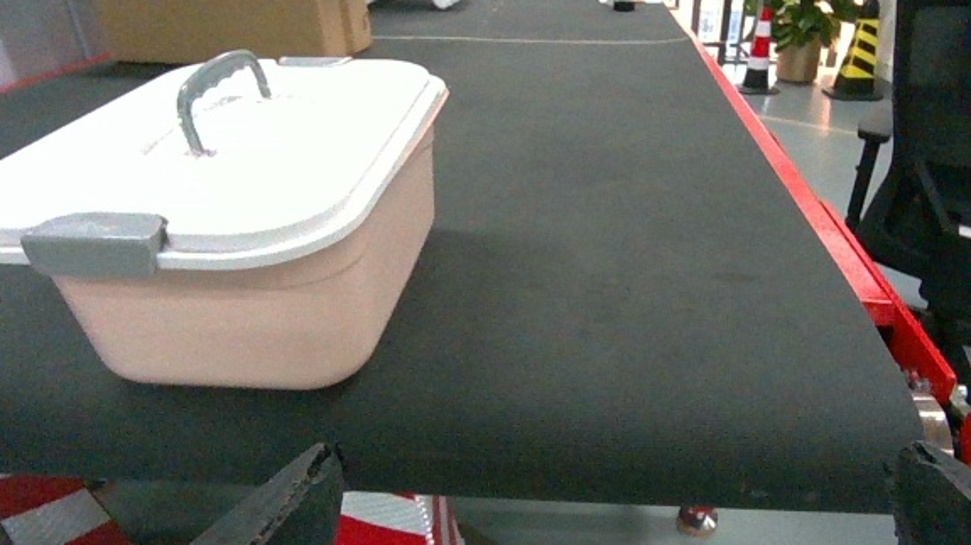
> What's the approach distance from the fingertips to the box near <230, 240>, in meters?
0.238 meters
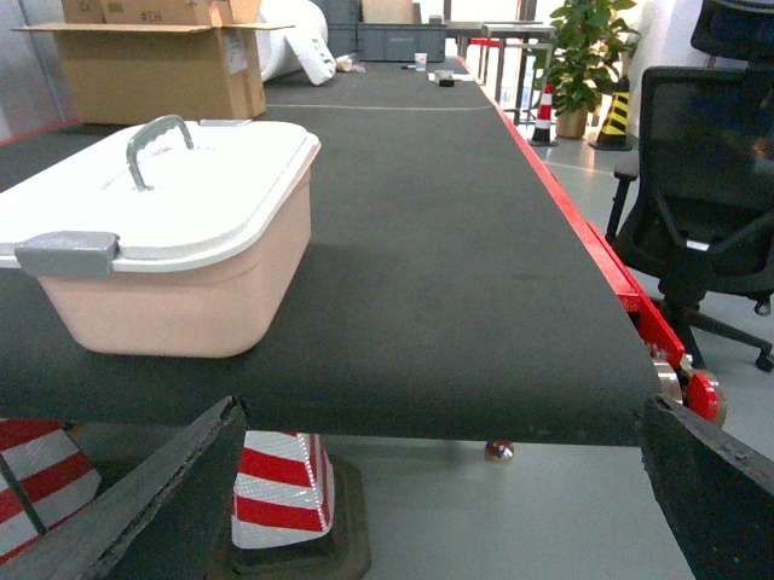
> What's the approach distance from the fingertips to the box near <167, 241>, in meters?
0.244 meters
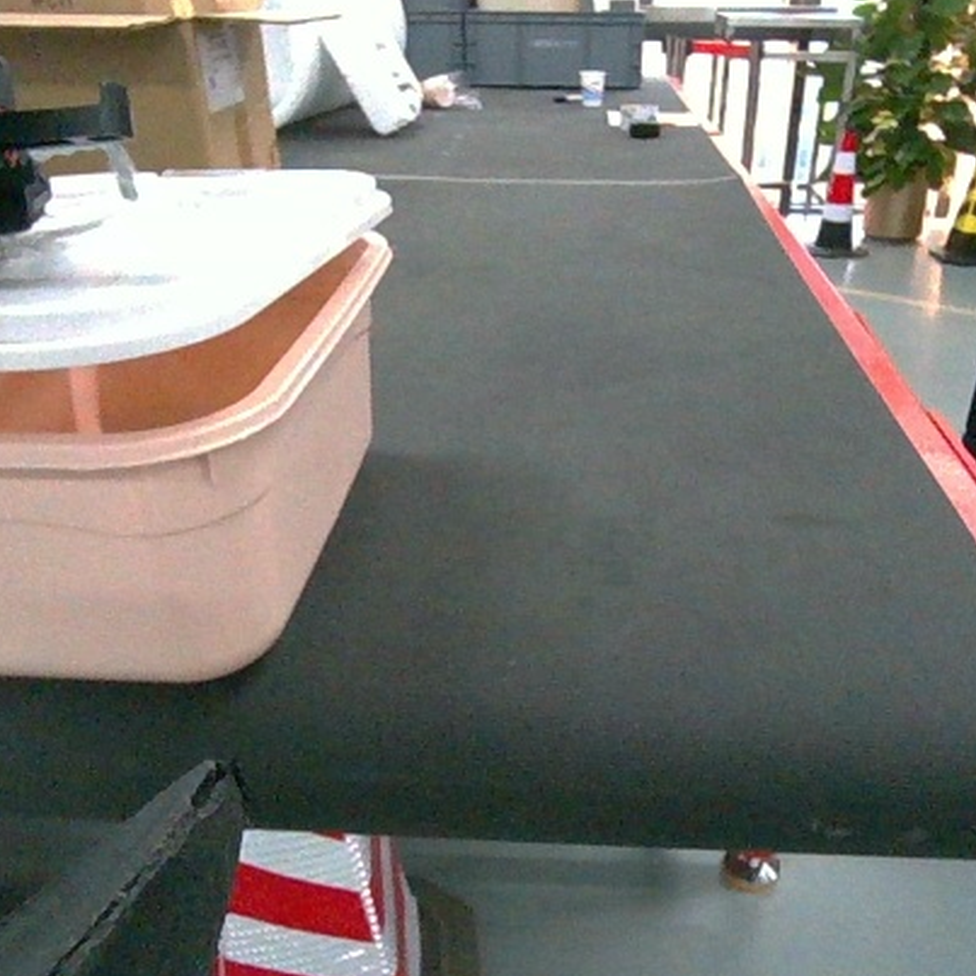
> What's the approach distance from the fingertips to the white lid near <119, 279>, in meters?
0.299 meters
